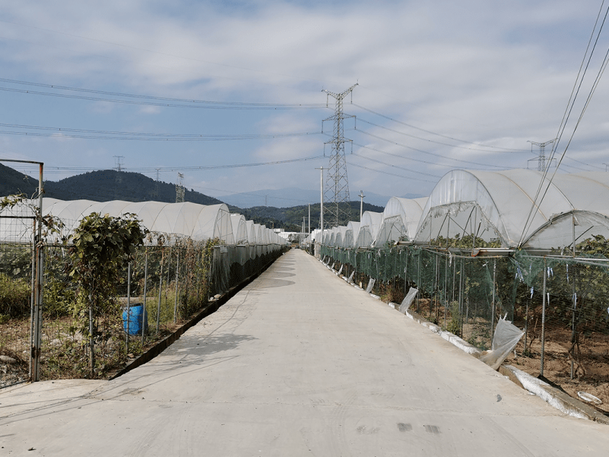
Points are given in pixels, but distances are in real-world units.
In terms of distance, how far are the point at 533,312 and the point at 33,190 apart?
9.73 meters

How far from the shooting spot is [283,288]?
77.0 feet

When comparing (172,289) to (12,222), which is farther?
(172,289)

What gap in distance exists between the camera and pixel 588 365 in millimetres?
8924

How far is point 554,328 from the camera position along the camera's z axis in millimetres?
10840

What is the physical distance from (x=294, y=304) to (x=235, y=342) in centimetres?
705

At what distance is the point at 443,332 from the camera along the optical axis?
1168 centimetres

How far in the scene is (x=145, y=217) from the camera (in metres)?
27.9

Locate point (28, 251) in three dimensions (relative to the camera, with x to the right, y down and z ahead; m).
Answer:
(-6.94, 0.58, 12.54)

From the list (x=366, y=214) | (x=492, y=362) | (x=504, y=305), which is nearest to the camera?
(x=492, y=362)

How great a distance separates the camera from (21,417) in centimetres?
556

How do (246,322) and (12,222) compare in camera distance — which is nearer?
(12,222)

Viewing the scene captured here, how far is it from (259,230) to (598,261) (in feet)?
164

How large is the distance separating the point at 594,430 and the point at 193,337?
7.82 metres

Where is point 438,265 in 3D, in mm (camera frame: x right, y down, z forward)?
(3603, 1012, 13293)

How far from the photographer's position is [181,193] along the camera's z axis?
75.6 m

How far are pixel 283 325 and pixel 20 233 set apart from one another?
21.0 ft

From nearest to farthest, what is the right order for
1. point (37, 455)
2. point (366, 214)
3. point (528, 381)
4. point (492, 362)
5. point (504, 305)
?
point (37, 455)
point (528, 381)
point (492, 362)
point (504, 305)
point (366, 214)

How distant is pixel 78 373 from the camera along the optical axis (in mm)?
7408

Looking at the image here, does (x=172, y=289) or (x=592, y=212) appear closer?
(x=592, y=212)

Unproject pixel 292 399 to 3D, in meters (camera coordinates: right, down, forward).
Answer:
(-0.16, 2.24, 6.43)

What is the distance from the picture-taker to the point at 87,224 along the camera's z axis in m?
7.49

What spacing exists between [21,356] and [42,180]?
3495 millimetres
